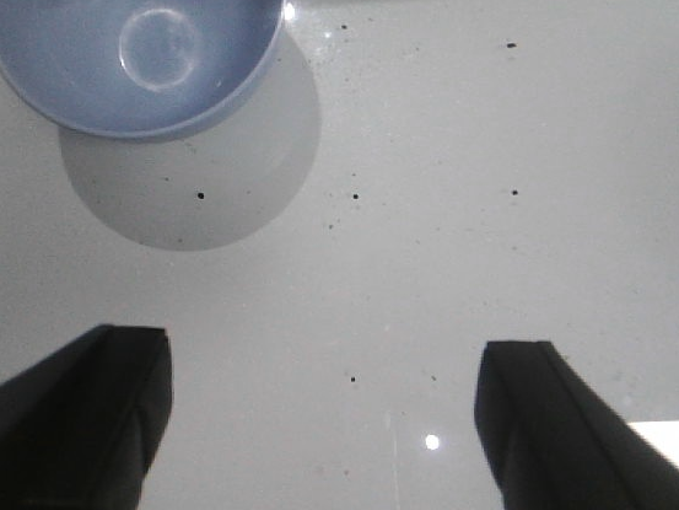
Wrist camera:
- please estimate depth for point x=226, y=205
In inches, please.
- 12.1in
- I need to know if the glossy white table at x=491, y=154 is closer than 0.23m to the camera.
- No
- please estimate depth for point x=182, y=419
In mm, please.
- 293mm
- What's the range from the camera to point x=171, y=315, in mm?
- 300mm
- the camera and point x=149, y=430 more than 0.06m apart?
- Yes
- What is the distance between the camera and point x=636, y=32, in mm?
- 311mm
